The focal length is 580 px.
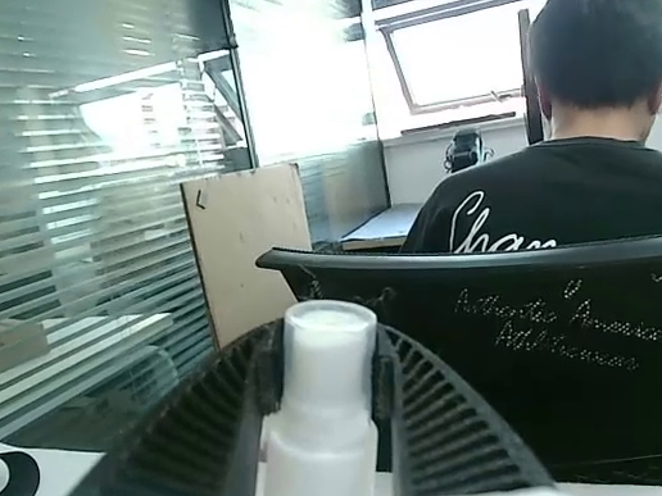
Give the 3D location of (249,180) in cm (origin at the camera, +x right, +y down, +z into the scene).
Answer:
(-19.9, -16.6, 142.8)

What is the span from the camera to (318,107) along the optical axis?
1954 mm

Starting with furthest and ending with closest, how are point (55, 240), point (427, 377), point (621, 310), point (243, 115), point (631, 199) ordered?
1. point (243, 115)
2. point (55, 240)
3. point (631, 199)
4. point (621, 310)
5. point (427, 377)

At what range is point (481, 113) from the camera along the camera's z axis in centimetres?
255.2

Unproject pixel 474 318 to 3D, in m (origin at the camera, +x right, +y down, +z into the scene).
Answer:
(0.132, 0.065, 0.526)

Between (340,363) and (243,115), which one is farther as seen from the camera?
(243,115)

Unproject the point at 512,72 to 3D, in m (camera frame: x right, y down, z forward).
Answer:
(0.784, -0.759, 2.488)

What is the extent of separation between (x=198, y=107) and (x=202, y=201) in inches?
10.42

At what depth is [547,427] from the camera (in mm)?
575

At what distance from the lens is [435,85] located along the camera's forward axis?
8.637ft

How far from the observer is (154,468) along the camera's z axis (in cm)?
9.2

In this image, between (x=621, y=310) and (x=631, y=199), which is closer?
(x=621, y=310)

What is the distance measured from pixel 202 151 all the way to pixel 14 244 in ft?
1.734

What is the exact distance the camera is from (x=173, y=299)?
1231 mm

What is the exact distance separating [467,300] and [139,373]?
81.6cm

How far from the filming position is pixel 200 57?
140.0cm

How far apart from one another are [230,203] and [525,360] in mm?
938

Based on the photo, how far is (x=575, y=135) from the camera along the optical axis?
78.4cm

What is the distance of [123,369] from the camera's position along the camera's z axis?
3.628ft

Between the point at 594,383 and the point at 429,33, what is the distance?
7.658 ft

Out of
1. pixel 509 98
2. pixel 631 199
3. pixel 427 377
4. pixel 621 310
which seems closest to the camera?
pixel 427 377

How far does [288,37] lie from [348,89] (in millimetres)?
467
